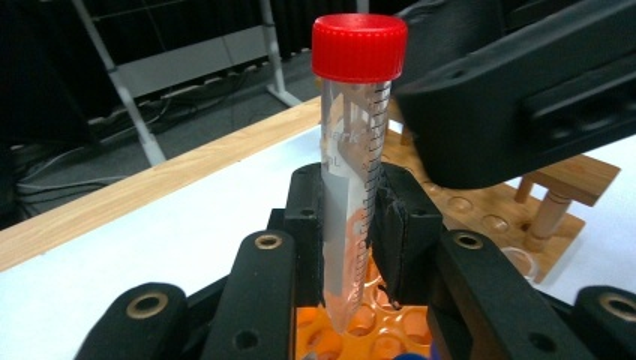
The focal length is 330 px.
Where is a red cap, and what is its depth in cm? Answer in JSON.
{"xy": [359, 41], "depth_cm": 5.8}
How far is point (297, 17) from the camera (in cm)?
218.5
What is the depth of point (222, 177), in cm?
35.1
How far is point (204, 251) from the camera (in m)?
0.275
